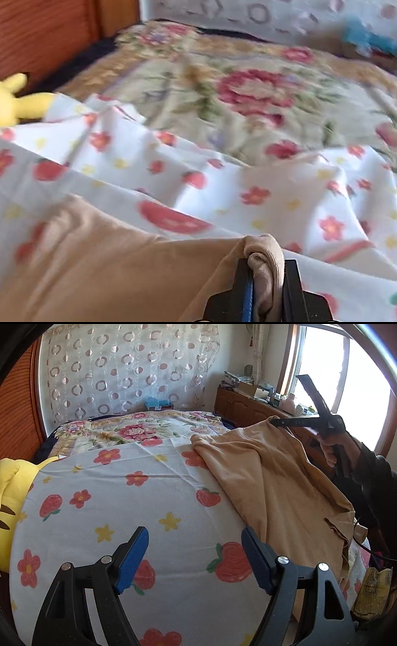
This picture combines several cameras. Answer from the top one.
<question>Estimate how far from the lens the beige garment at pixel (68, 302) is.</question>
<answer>Looks like 18.9cm.</answer>
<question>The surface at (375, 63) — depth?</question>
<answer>Maybe 130.5cm.</answer>
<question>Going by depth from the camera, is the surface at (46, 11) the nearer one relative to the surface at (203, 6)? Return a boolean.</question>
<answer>true</answer>
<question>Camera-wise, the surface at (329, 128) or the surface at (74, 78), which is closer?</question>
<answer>the surface at (329, 128)</answer>
